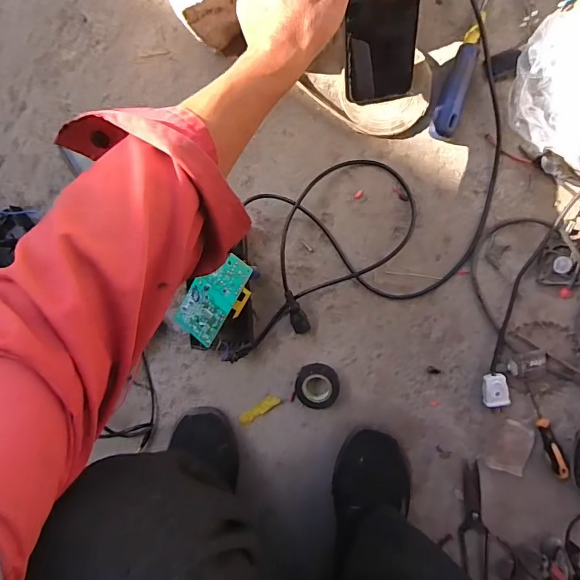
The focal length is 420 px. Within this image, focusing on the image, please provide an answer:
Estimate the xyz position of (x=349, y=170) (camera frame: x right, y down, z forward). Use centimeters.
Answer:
(7.8, -15.6, 54.4)

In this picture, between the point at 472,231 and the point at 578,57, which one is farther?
the point at 472,231

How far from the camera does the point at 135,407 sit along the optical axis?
61.6cm

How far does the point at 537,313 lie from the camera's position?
55.6 cm

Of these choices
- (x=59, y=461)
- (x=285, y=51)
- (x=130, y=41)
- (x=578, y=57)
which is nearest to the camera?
(x=59, y=461)

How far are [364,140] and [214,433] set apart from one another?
44.1 centimetres

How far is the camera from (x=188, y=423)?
57.8cm

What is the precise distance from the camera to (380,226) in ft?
1.812

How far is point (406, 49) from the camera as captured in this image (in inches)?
17.98

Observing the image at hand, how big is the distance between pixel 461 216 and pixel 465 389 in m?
0.237

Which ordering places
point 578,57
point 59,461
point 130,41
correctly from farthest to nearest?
point 130,41 > point 578,57 > point 59,461

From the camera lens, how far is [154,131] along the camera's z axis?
0.909 ft

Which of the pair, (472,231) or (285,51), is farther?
(472,231)

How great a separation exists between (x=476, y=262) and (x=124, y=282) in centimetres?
45.7

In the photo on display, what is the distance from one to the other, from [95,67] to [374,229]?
1.415 feet

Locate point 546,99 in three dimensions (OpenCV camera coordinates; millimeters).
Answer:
(296, -220, 480)

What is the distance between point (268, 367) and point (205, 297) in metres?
0.140

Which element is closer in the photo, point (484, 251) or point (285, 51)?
point (285, 51)

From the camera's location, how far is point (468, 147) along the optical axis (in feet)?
1.737

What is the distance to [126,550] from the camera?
0.204m

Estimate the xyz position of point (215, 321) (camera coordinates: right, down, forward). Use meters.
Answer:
(-0.096, 0.041, 0.539)

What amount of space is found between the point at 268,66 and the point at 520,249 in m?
0.408

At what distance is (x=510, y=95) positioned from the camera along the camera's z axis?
503 millimetres
